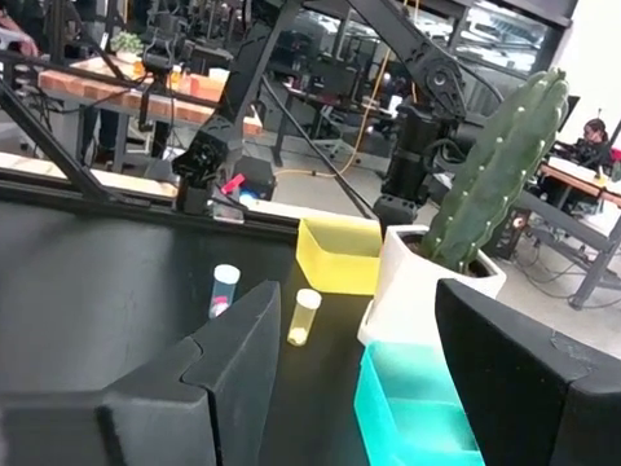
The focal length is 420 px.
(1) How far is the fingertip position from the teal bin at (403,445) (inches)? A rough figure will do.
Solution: 10 in
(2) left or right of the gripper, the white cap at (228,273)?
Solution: left
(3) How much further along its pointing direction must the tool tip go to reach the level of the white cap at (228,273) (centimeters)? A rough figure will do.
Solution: 32 cm
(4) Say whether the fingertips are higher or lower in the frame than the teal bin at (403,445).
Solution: higher
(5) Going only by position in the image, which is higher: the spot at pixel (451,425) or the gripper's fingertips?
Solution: the gripper's fingertips
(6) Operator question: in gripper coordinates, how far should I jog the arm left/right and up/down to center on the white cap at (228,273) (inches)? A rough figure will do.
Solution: left by 5 in, then down by 6 in
